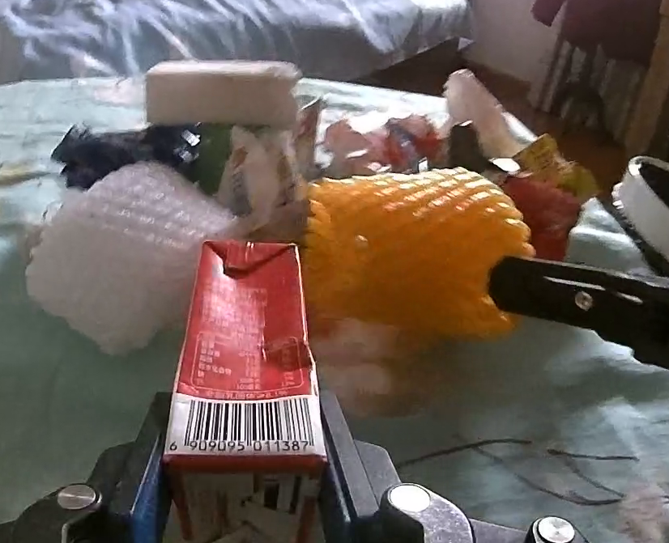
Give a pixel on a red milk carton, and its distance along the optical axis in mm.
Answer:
(246,346), 120 mm

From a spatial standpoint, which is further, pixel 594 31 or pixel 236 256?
pixel 594 31

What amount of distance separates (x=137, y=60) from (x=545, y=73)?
2310 millimetres

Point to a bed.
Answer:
(143, 6)

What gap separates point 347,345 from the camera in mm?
205

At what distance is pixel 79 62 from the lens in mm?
453

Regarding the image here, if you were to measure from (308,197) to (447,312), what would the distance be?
0.210 feet

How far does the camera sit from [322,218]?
0.170m

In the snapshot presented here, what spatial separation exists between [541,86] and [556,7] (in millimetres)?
532

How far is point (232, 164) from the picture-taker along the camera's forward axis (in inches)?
9.12

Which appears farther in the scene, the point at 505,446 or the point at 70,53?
the point at 70,53

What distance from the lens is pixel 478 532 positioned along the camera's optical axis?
7.6cm

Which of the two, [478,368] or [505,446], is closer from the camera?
[505,446]

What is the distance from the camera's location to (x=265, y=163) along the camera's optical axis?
221 millimetres

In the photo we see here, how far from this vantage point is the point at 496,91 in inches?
93.98

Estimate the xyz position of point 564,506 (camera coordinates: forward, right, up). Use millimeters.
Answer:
(158, 89, -85)

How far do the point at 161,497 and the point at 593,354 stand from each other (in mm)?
214

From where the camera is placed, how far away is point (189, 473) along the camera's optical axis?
0.088 m

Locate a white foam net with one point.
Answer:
(119, 265)

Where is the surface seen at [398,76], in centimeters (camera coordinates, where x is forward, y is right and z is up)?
(133.0, 19.6, 54.3)
